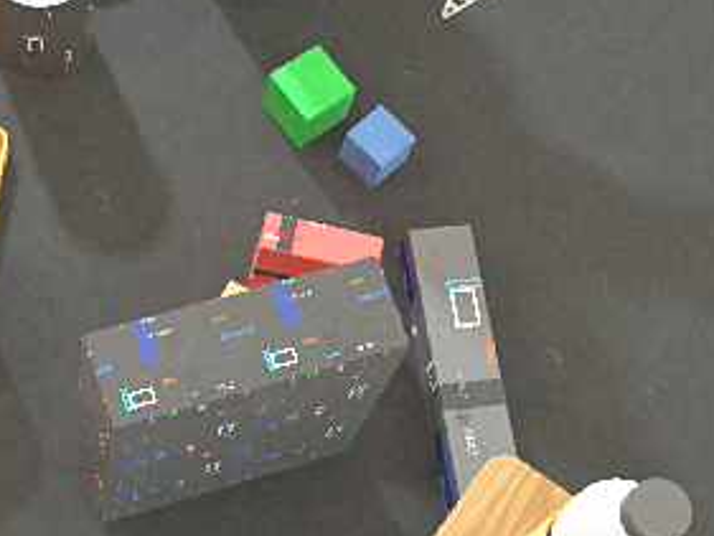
estimated depth of the cube at (377, 146)	47.1in
camera range to the block at (308, 95)	46.9in
the surface at (87, 130) camera distance	47.3in
closer to viewer the surface at (318, 301) vs the surface at (217, 262)	the surface at (318, 301)
depth reading for the surface at (451, 415)	44.2in
depth at the surface at (484, 445)	44.1in
